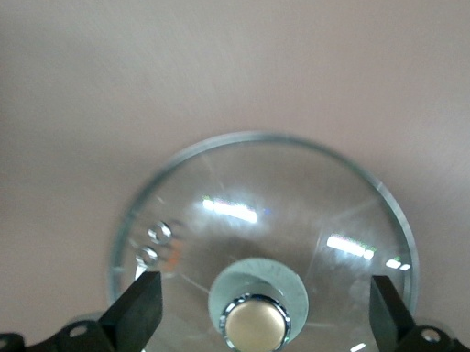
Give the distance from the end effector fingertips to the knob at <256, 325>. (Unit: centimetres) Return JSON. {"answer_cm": 7.2}
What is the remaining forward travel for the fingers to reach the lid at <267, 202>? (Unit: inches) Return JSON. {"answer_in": 4.4}
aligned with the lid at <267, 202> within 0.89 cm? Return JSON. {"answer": false}
